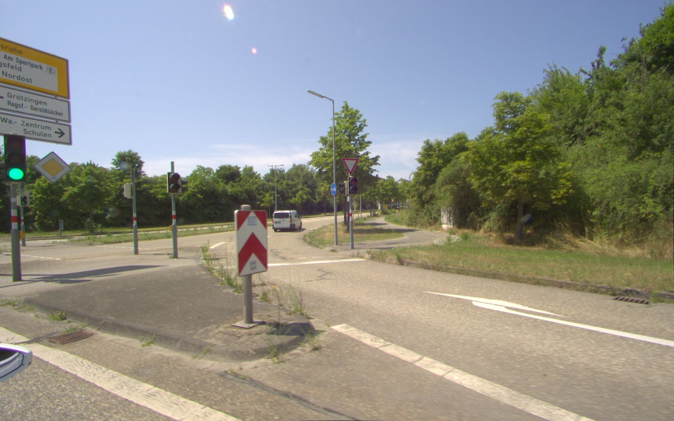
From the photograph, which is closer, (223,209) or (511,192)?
(511,192)

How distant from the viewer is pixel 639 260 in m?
10.2

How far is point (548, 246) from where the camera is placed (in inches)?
532

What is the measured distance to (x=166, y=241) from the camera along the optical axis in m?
22.6

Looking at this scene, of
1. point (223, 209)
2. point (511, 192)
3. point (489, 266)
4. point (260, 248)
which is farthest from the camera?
point (223, 209)

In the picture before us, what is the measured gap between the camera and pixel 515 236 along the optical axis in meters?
15.8

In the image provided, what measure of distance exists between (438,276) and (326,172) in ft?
59.7

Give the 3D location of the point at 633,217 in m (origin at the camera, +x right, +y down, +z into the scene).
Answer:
(10.67, 0.02, 12.41)

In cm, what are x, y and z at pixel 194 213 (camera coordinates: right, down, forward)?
(-2464, -64, 5931)

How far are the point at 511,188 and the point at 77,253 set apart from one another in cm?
1919

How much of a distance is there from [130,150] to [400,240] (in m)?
47.7

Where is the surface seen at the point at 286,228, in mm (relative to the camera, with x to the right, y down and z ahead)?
(-4449, 966, 30285)

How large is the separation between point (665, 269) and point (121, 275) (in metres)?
13.1

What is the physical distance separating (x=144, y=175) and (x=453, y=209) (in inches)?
2121

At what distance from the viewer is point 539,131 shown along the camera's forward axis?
46.6 ft

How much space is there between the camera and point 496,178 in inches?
617

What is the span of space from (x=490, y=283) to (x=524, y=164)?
8089 millimetres

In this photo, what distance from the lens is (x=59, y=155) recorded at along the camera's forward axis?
924cm

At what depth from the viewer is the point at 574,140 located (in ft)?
66.0

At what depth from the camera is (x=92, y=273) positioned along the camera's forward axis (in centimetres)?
930

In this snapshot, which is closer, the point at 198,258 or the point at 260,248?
the point at 260,248

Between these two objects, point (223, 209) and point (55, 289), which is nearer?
point (55, 289)

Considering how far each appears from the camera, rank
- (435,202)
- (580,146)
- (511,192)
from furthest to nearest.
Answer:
1. (435,202)
2. (580,146)
3. (511,192)
